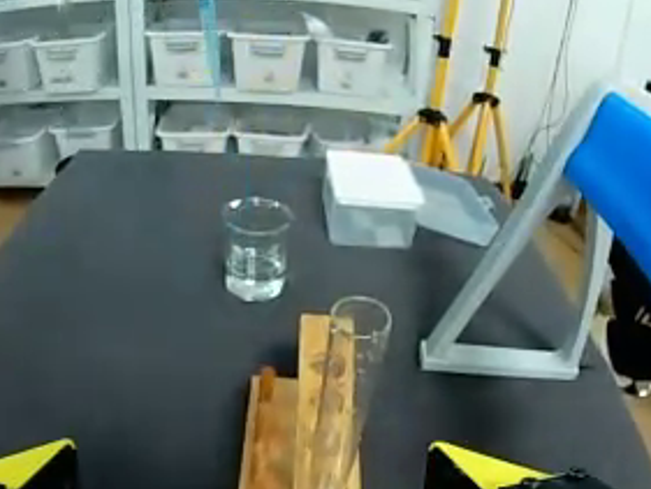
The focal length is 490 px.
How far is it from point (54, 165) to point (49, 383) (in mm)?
1908

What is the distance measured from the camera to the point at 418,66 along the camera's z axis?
2095 mm

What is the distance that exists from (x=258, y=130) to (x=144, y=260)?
1653mm

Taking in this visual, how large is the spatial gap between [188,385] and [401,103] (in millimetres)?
1725

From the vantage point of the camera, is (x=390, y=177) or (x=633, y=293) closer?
(x=390, y=177)

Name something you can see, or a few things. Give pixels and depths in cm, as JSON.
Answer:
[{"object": "test tube", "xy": [344, 397], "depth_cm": 17.4}]

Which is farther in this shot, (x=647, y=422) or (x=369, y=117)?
(x=369, y=117)

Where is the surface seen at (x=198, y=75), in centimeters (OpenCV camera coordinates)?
(-47.7, -66.4, 177.6)

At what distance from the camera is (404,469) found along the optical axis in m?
0.33

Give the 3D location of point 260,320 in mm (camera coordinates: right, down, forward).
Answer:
(-60, 71, 450)

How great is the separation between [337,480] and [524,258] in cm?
47.1

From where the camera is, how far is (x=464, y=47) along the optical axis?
217.2 cm

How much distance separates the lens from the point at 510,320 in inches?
19.44

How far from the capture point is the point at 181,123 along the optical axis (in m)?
2.02

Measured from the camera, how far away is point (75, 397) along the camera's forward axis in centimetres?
34.2

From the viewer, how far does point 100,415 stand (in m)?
0.33

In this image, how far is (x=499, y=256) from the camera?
0.36m

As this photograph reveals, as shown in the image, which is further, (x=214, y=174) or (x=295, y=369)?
(x=214, y=174)
